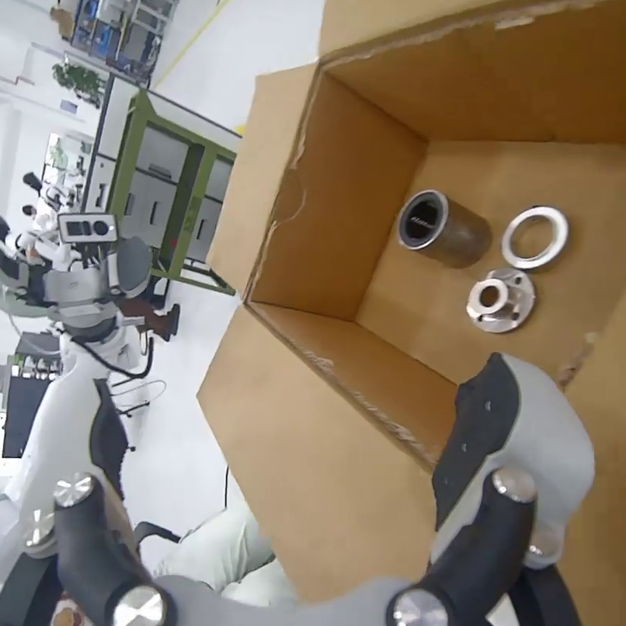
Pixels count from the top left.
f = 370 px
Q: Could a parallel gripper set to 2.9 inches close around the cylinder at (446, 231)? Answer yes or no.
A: yes
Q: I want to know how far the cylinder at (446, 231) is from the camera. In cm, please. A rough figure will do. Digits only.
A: 30
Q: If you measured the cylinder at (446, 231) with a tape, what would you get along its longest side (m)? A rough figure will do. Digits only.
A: 0.09
